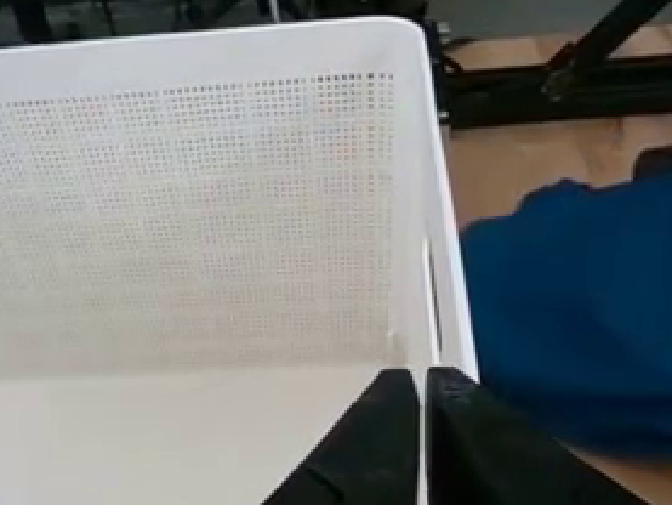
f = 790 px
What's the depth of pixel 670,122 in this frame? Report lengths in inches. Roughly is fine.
27 in
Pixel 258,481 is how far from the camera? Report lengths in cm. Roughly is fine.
43 cm
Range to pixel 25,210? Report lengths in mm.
427 mm
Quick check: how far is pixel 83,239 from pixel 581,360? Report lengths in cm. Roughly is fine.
28 cm
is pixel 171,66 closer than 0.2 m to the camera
Nope
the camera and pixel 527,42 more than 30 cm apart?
Yep
